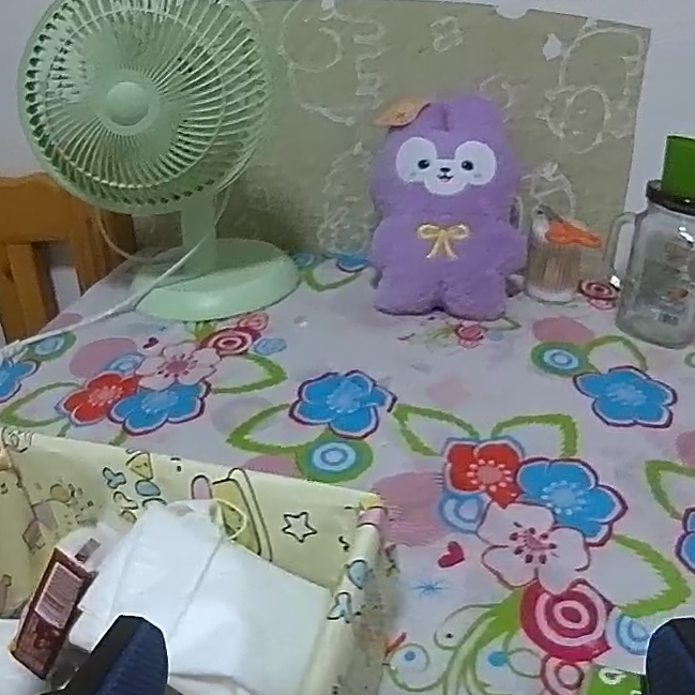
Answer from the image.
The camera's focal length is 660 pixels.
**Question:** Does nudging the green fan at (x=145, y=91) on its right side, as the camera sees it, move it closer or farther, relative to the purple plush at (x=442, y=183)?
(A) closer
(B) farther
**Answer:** B

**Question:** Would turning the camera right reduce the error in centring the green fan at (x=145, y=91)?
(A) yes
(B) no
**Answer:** B

